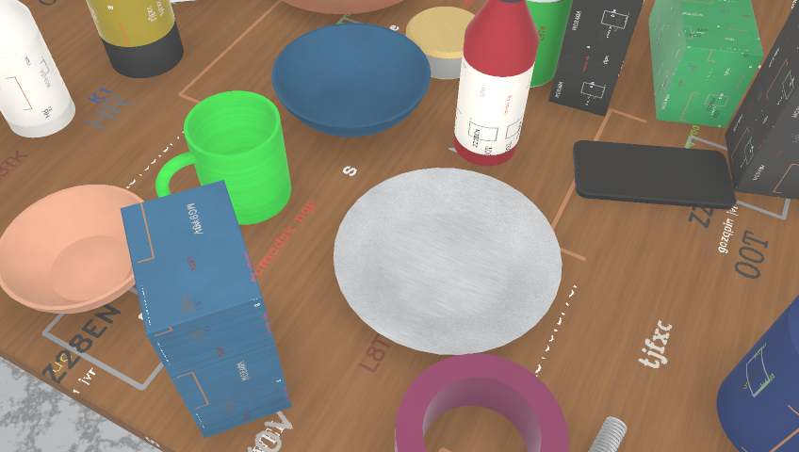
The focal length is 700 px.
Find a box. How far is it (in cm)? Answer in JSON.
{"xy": [204, 307], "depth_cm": 38.1}
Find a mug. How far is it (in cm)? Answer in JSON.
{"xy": [235, 134], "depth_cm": 62.1}
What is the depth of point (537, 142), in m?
0.674
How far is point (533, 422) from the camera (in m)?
0.464
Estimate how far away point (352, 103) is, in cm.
69.8
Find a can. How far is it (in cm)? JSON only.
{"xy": [441, 39], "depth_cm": 71.3}
